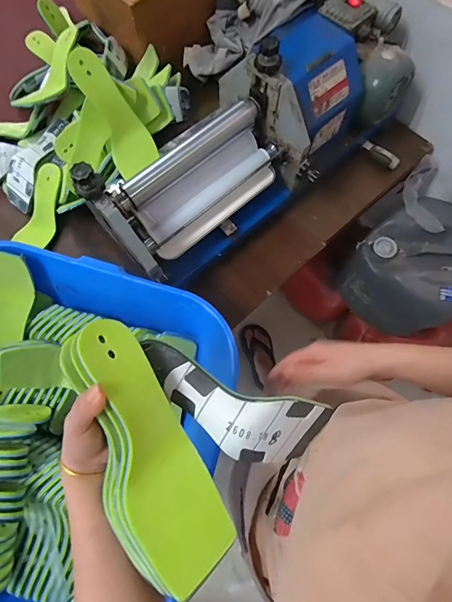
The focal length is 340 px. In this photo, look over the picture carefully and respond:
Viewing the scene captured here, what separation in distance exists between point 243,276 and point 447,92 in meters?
0.579

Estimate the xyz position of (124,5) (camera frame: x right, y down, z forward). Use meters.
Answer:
(-0.235, -0.680, 0.744)

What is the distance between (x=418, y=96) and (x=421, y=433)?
82.5cm

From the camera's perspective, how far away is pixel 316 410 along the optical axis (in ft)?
1.182

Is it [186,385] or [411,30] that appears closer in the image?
[186,385]

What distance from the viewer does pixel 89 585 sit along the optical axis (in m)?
0.294

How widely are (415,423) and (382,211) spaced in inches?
40.42

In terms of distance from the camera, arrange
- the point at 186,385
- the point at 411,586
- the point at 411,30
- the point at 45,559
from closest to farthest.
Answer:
the point at 411,586
the point at 186,385
the point at 45,559
the point at 411,30

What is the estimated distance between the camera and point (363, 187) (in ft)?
2.560

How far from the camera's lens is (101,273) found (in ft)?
1.771

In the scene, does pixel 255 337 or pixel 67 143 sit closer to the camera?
pixel 67 143

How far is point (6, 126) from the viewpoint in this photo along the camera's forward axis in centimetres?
79.9

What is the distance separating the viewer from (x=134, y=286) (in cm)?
54.3

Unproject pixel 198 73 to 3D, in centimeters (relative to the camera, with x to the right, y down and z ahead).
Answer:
(-7.0, -56.7, 82.1)

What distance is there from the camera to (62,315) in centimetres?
58.9

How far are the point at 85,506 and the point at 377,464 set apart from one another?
0.883 feet

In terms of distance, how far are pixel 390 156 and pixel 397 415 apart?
68.9cm

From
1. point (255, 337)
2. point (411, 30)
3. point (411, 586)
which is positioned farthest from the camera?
point (255, 337)

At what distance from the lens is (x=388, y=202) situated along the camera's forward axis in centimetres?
108.6

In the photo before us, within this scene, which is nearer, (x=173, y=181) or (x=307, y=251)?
(x=173, y=181)

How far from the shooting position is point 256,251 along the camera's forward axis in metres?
0.727

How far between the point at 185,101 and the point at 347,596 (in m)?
0.896

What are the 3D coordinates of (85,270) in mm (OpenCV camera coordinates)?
(-231, -51, 545)
